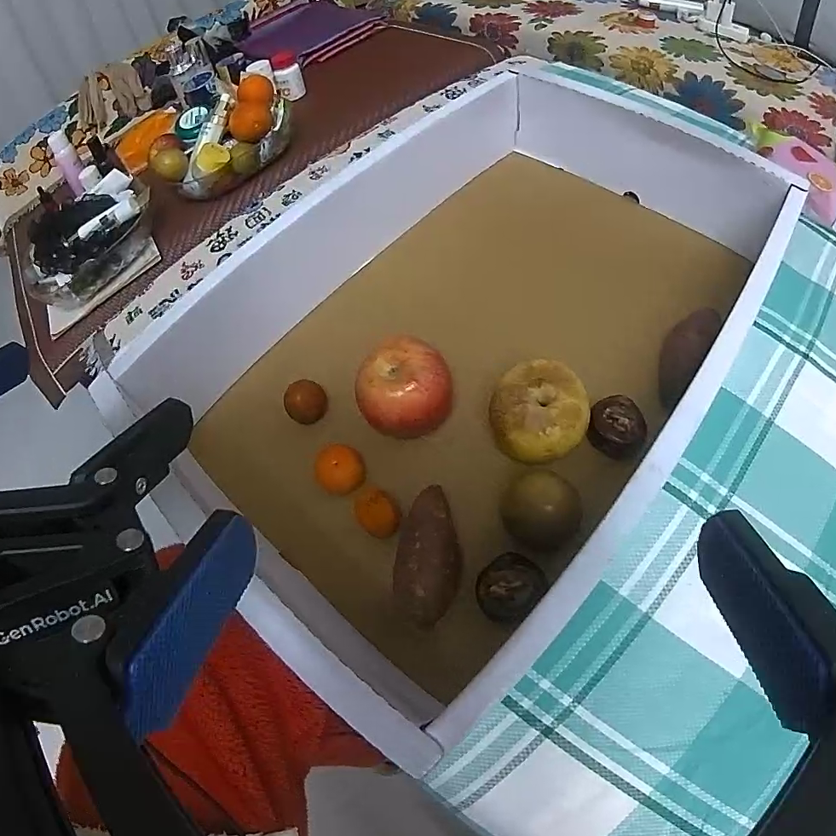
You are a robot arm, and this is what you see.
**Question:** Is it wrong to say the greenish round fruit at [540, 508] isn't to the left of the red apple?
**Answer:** no

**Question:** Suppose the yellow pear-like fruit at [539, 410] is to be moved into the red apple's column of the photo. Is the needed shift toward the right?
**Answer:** no

